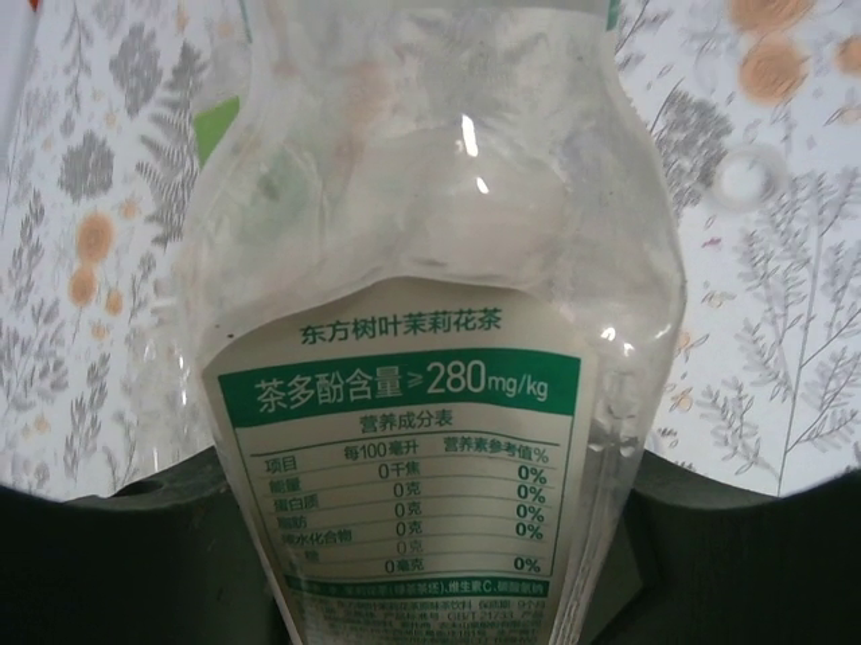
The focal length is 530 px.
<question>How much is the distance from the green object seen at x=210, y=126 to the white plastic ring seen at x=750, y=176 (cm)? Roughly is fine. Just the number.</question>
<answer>31</answer>
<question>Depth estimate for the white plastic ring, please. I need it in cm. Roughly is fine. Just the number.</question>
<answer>27</answer>
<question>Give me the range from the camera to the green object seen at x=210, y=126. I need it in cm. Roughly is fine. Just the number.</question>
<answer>32</answer>
